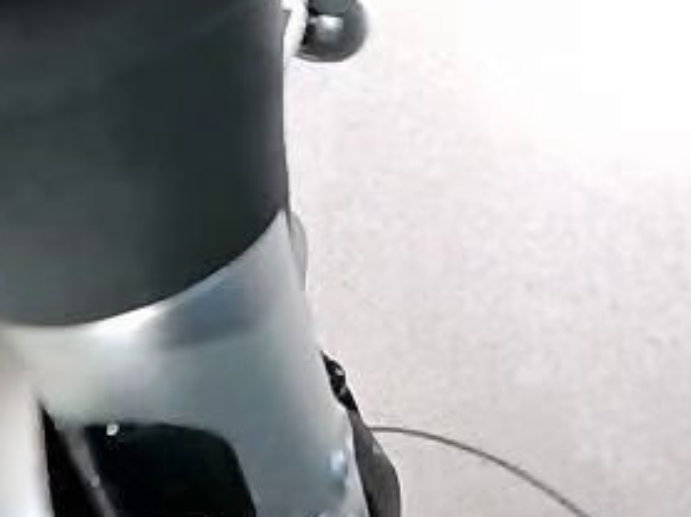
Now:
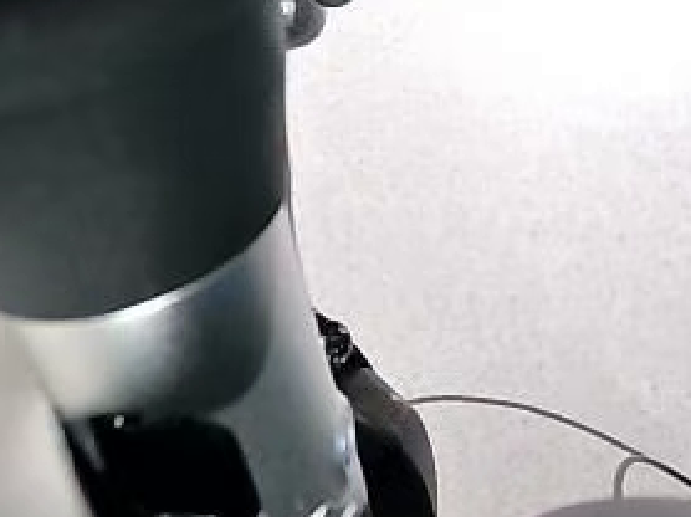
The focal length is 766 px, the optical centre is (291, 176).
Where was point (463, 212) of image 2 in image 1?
[463, 252]
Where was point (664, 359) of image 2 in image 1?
[633, 432]
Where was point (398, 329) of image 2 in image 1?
[379, 353]
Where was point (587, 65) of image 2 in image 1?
[614, 133]
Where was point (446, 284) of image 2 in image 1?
[433, 318]
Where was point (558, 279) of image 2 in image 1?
[543, 335]
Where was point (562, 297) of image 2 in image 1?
[545, 352]
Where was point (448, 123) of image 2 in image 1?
[465, 162]
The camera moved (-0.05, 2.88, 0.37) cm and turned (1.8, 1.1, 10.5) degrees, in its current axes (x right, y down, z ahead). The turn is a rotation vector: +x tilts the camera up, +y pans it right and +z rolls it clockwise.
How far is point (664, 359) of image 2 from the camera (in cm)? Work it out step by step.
Same point in image 1: (633, 432)
Lens distortion: small
Without the rotation = (633, 432) rotated by (-1.8, -1.1, -10.5) degrees = (662, 391)
Shift in y = 391 - 359 = 32 px
Pixels from centre = 391 - 176 = 215 px
Depth = (focal length · move down - pixels from centre · move ahead) / shift = (766 · 2.88 - 215 · 0.37) / 32 = (2206.08 - 79.55) / 32 = 2126.53 / 32 = 66.5 cm
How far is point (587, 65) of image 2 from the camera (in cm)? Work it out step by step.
Same point in image 1: (614, 133)
Lens distortion: small
Without the rotation = (614, 133) rotated by (-1.8, -1.1, -10.5) degrees = (585, 101)
Shift in y = 101 - 65 = 36 px
Pixels from centre = 101 - 176 = -75 px
Depth = (focal length · move down - pixels from centre · move ahead) / shift = (766 · 2.88 - (-75) · 0.37) / 36 = (2206.08 - (-27.75)) / 36 = 2233.83 / 36 = 62.1 cm
